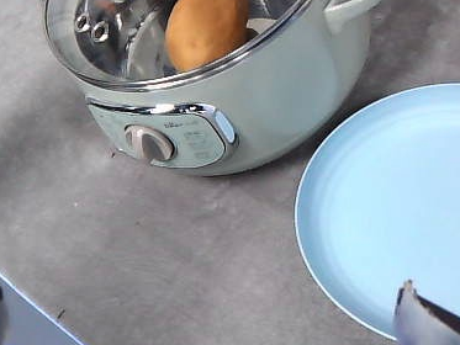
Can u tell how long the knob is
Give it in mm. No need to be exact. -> 39 millimetres
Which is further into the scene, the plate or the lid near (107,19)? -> The lid
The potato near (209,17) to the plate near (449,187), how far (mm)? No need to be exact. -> 221 millimetres
